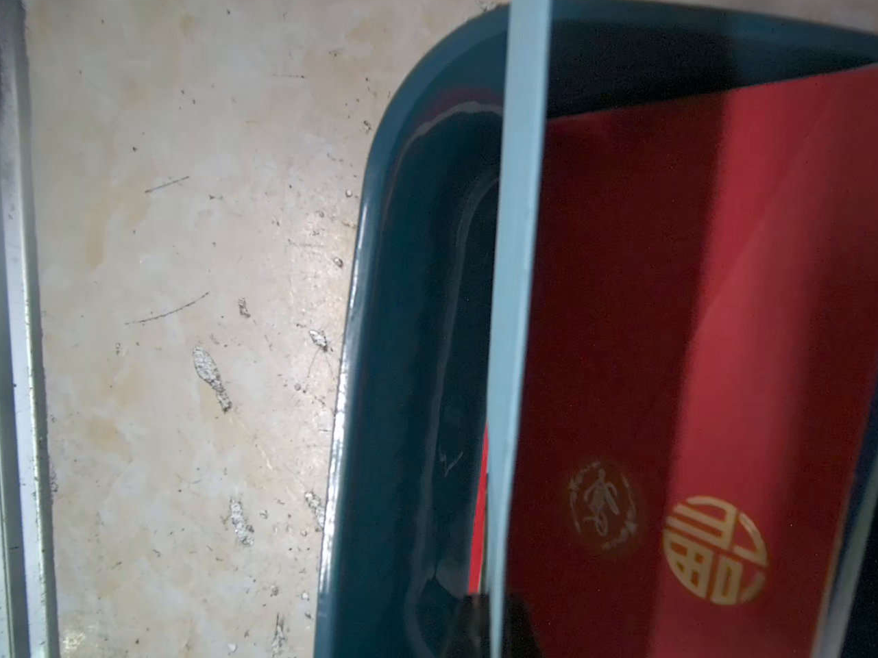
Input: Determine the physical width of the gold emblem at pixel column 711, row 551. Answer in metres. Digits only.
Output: 0.023
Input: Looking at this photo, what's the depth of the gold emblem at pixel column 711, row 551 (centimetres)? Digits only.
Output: 11.4
